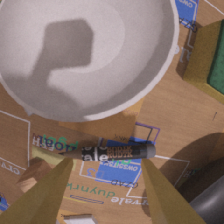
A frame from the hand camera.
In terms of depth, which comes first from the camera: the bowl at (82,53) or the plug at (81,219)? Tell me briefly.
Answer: the bowl
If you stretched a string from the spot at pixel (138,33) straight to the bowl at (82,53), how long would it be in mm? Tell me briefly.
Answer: Around 45 millimetres.
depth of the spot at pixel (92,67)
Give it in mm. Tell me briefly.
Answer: That's 103 millimetres.
